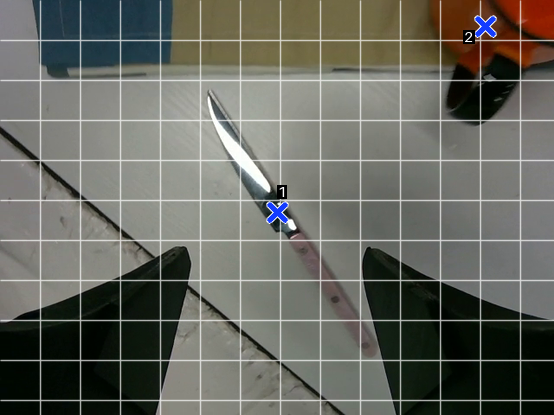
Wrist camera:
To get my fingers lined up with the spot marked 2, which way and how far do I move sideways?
Right by 9.0 cm.
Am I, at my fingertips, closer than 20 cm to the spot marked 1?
Yes.
